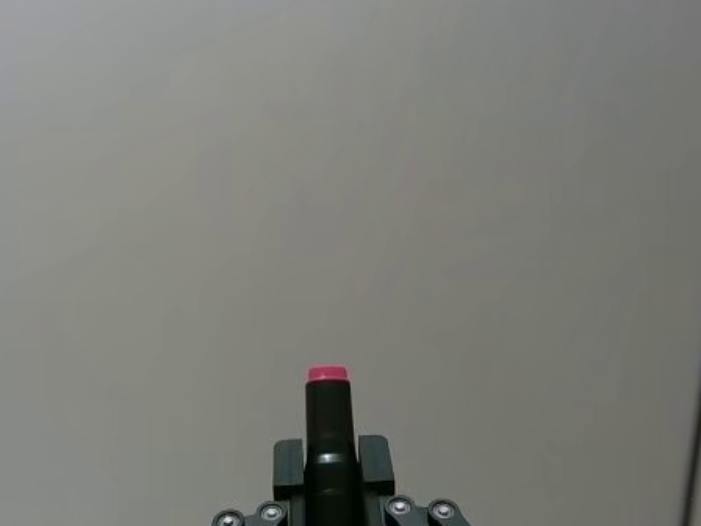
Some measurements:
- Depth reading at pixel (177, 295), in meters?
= 0.343
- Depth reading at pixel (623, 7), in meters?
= 0.277
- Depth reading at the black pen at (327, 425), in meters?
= 0.151
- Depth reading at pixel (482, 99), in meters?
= 0.294
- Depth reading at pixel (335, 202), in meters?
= 0.316
